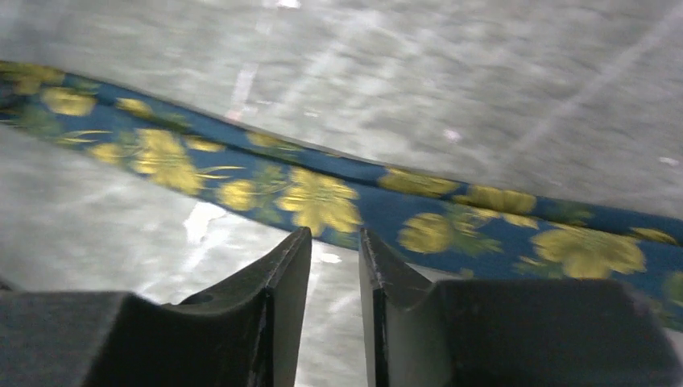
Quick check: how far is the spot at pixel (599, 366) from the spot at pixel (51, 269), in mm? No need to be exact. 324
Please compare the spot at pixel (464, 201) and the spot at pixel (599, 366) and say which is nearer to the camera. spot at pixel (599, 366)
What's the 3D distance the spot at pixel (202, 217) to the spot at pixel (452, 43), in mm? No need to be exact. 173
Which is nearer to us in this shot, the spot at pixel (202, 217) or the spot at pixel (51, 269)? spot at pixel (202, 217)
i need the depth for the spot at pixel (486, 35)
I need it in mm. No need to be exact. 169
How far is the spot at pixel (486, 35) to the spot at pixel (464, 201), in mm? No need to be exact. 82
How far away from the viewer does the spot at pixel (168, 293) sit, in mm? No need to be exact. 230
Camera-to-spot at pixel (452, 43) range, in mm? No need to be exact. 173
